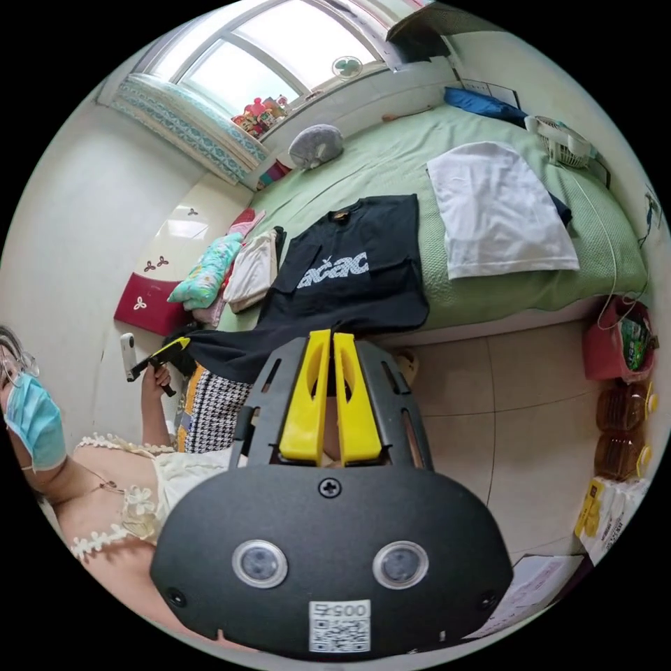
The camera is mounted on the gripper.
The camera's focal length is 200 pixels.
The depth of pixel (269, 268) is 775 millimetres.
From the viewpoint of this photo, pixel (234, 392) is 1004 millimetres away.
With pixel (481, 449) set to zero depth, pixel (171, 338) sits at 376 millimetres.
The distance between the lens and pixel (474, 187) is 292 millimetres.
The additional distance from the camera to pixel (206, 220), beyond pixel (423, 388), is 519 millimetres.
